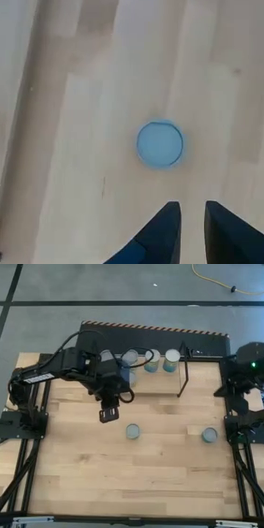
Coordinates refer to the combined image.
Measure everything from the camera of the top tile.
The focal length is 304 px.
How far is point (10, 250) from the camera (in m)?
0.393
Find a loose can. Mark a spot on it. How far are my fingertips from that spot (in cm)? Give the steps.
Where the fingertips would meet: at (190, 214), depth: about 11.0 cm
Loose can: at (159, 144), depth: about 39.3 cm
Ahead = object depth - fingertip depth = 39.3 - 11.0 = 28.3 cm
Right of the fingertips: about -1.3 cm
Down from the fingertips: about -4.0 cm
Distance = sqrt(ahead^2 + right^2 + down^2) = sqrt(28.3^2 + (-1.3)^2 + (-4.0)^2) = 28.6 cm
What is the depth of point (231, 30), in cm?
43.6
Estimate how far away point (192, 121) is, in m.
0.425
